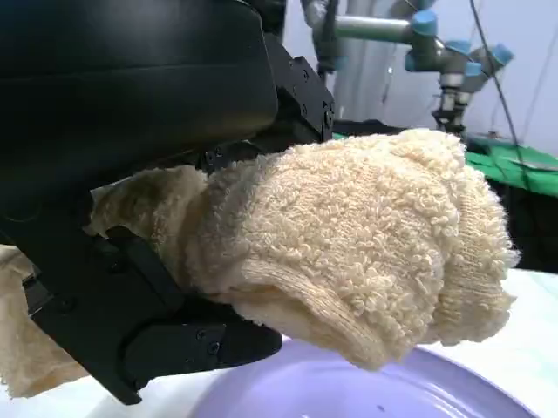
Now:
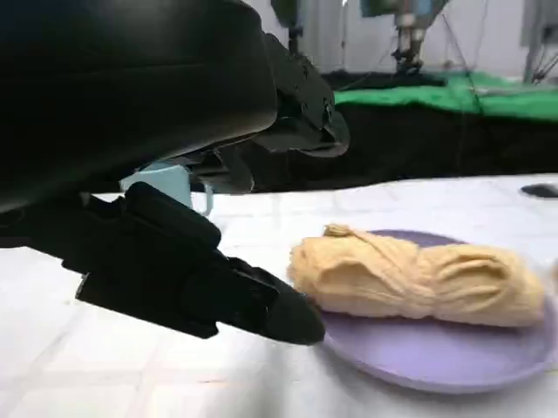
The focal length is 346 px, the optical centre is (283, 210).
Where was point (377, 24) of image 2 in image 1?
[421, 82]
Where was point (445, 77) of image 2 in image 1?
[489, 146]
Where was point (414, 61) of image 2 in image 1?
[455, 124]
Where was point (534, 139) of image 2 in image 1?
out of view
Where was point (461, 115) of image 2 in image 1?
[505, 188]
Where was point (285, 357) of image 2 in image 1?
out of view
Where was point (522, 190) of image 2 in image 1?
out of view
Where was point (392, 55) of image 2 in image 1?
[433, 114]
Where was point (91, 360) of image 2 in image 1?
out of view
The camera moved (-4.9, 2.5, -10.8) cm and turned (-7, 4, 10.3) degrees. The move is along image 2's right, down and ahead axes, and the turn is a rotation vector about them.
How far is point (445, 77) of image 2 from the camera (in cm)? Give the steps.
Same point in image 1: (489, 146)
Lens distortion: small
Without the rotation = (489, 146) rotated by (7, -4, -10.3) degrees = (446, 70)
Parallax in y = 70 - 77 = -7 px, too small to triangulate
Depth by eye ≈ 103.6 cm
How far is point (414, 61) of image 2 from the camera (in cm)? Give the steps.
Same point in image 1: (455, 124)
Lens distortion: small
Without the rotation = (455, 124) rotated by (7, -4, -10.3) degrees = (411, 53)
Parallax in y = 53 - 61 = -8 px, too small to triangulate
Depth by eye ≈ 109.1 cm
